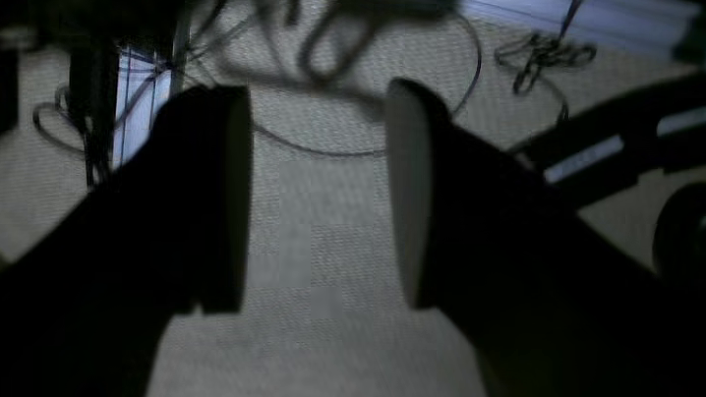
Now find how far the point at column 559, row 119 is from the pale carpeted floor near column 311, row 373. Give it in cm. Around 68.5 cm.
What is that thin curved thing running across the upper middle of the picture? It looks like a thin dark cable or cord.
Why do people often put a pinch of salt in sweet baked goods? A little salt balances the sweetness and brings out the other flavours.
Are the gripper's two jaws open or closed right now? Open, with a gap between them.
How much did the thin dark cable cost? The photo can't tell us that.
